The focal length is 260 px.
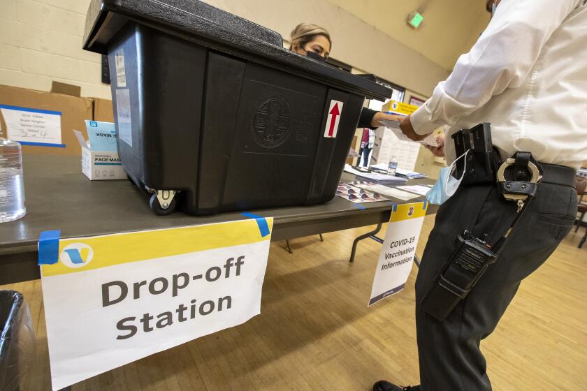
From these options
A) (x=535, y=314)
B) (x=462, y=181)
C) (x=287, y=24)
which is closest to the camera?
(x=462, y=181)

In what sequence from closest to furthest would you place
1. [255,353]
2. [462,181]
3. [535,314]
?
[462,181] → [255,353] → [535,314]

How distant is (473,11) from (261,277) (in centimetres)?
659

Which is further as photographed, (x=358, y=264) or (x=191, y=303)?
(x=358, y=264)

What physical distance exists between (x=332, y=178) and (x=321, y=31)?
46.0 inches

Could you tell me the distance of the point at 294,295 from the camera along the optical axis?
1.48 metres

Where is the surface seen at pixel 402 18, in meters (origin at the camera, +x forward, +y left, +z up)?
(3.98, -1.67, 2.72)

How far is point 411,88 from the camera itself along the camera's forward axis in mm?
4746

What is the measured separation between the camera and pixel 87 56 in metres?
2.11

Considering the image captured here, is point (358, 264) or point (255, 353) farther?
point (358, 264)

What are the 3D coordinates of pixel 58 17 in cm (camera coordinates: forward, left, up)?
(193, 175, 133)

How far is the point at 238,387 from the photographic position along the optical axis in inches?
35.7

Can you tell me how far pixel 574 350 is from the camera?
1.39 meters

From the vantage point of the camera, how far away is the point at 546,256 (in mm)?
664

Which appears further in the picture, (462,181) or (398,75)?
(398,75)

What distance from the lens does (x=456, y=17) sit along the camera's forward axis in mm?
4711

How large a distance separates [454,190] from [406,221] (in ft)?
1.05

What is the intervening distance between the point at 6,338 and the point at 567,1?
1346mm

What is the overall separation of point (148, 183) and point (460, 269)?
712 mm

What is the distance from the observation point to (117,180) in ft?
2.30

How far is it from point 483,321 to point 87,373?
2.79ft

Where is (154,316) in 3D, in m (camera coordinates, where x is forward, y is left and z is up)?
(0.48, 0.26, -0.22)

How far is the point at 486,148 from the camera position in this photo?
24.0 inches
